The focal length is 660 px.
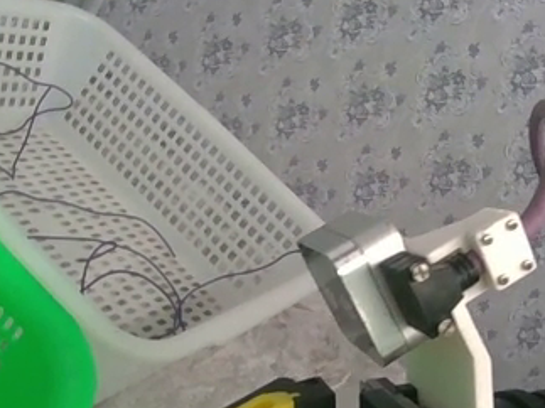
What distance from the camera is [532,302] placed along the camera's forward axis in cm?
64.6

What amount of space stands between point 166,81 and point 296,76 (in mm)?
169

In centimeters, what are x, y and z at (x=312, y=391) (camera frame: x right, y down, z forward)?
(1.5, 6.9, 23.8)

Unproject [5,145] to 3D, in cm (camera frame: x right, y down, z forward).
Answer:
(-22.1, -4.7, 59.1)

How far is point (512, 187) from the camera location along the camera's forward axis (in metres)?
0.639

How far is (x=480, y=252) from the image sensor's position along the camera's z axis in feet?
0.603

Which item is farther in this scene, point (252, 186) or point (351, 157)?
point (351, 157)

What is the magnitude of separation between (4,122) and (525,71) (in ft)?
1.552

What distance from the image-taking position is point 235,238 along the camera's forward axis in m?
0.582

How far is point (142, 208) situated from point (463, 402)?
453 mm

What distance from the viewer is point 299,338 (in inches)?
23.52

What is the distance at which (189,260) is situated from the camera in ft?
1.934

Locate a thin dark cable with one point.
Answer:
(24, 144)

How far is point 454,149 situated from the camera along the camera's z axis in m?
0.660

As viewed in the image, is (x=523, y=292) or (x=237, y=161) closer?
(x=237, y=161)

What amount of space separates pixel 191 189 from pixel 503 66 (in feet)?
1.036

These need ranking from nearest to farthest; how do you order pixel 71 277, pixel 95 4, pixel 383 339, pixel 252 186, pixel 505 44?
pixel 383 339, pixel 71 277, pixel 252 186, pixel 505 44, pixel 95 4

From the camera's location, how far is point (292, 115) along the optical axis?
2.432ft
